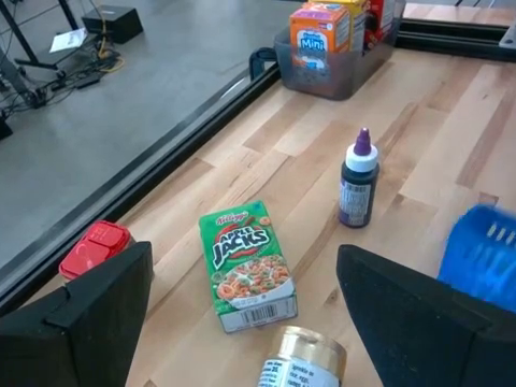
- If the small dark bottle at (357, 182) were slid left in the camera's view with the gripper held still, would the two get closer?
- Yes.
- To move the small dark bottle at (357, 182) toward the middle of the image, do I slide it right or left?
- Left.
